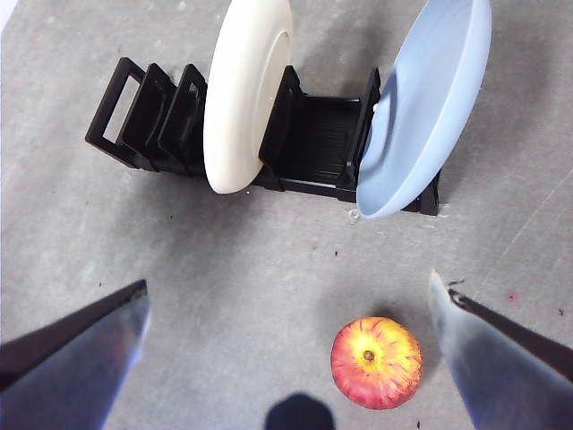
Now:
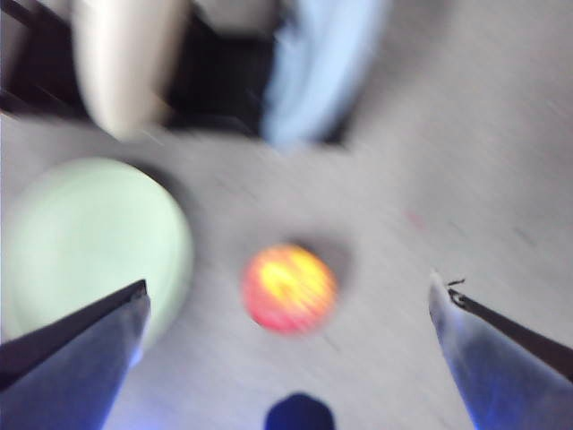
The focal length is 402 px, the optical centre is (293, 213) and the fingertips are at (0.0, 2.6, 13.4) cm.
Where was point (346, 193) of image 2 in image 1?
[437, 264]
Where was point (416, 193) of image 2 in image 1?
[513, 268]
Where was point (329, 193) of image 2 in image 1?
[420, 263]
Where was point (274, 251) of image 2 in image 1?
[361, 317]
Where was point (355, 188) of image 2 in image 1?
[447, 259]
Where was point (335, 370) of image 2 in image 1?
out of view
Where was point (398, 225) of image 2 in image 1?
[493, 301]
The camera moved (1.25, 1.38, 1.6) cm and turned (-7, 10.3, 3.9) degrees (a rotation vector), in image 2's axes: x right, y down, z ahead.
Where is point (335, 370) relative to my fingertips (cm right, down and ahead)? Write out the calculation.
In image 1: out of view, so can't triangulate
Depth ~ 34.9 cm
Right of the camera = (x - centre x) * depth / focal length = (335 - 293) * 34.9 / 402 = 3.6 cm
Down from the camera = (y - centre y) * depth / focal length = (370 - 213) * 34.9 / 402 = 13.6 cm
From the fingertips = (right, down, depth) - fingertips = (3.6, 13.6, 34.9) - (0.0, 2.6, 13.4) = (3.6, 11.0, 21.5) cm
Between the fingers? no
